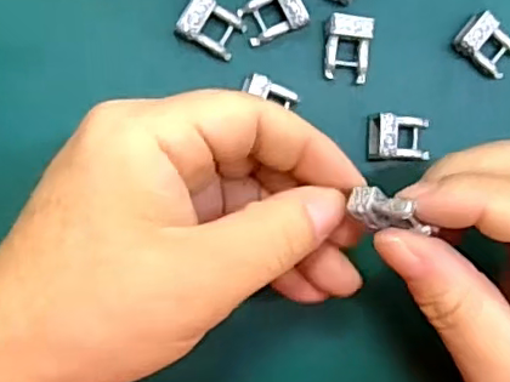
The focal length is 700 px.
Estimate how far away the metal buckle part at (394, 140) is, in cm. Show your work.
Opposite edges: (368, 126), (429, 126)
True span ≈ 2.3 cm
Apparent span = 429 - 368 = 61 px
Depth = focal length * true span / apparent span = 700 * 2.3 / 61 = 26.4 cm
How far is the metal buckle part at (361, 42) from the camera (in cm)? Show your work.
Opposite edges: (356, 14), (356, 84)
True span ≈ 2.6 cm
Apparent span = 84 - 14 = 70 px
Depth = focal length * true span / apparent span = 700 * 2.6 / 70 = 26.0 cm
